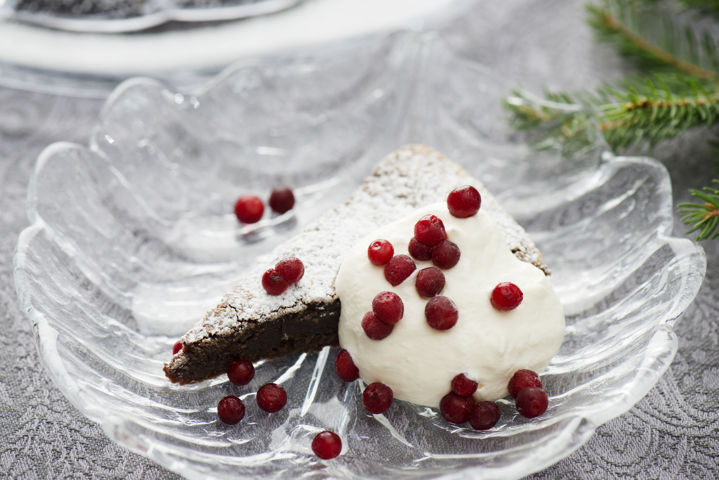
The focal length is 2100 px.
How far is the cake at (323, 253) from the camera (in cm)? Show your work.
Endpoints: (163, 369), (535, 246)
Actual size ≈ 11.8 cm
Size in pixels = √((535 − 163)² + (369 − 246)²) = 392 px
Depth = focal length × actual size ÷ size in pixels = 2100 × 11.8 ÷ 392 = 63.2 cm
